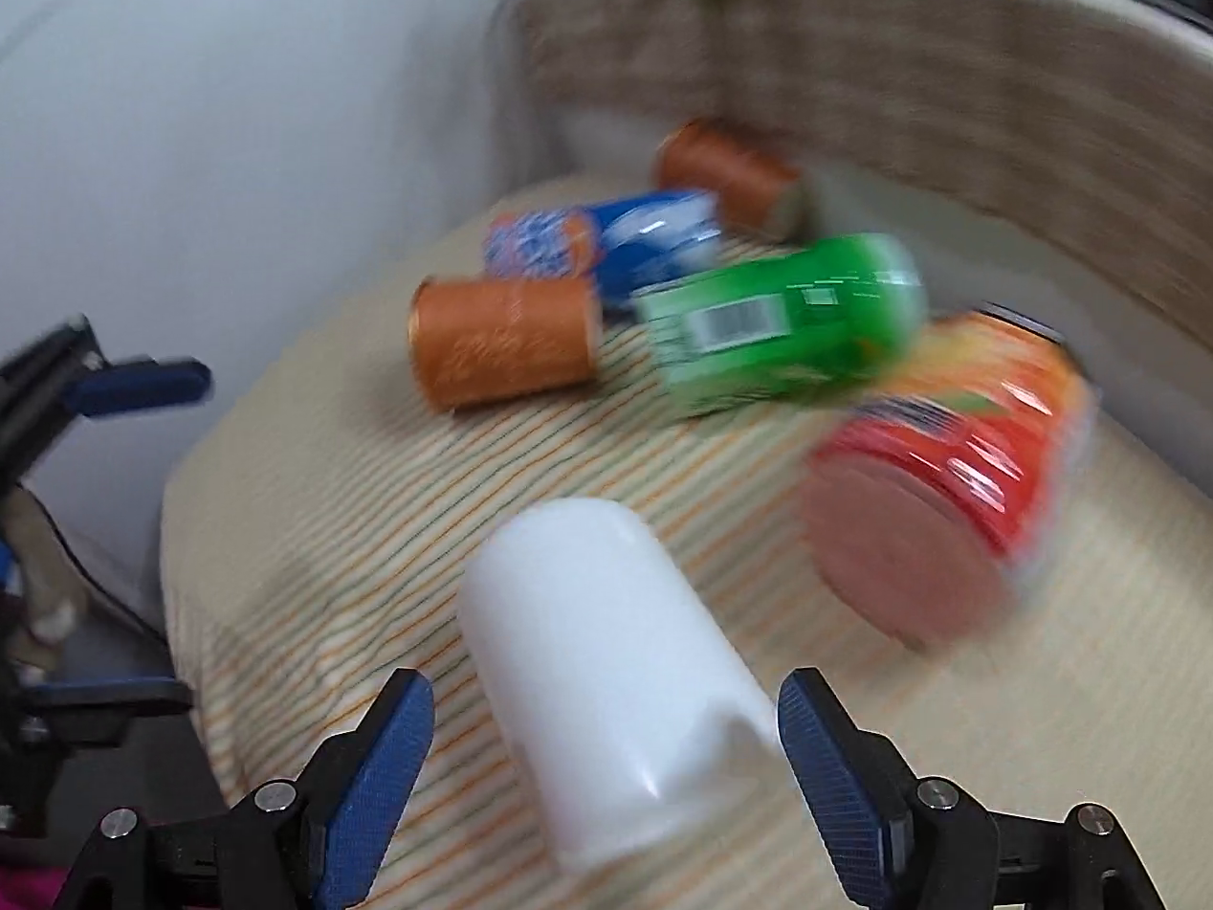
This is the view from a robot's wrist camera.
Would the white cup make it through a 10cm-wide passage? (Y/N)
=> Y
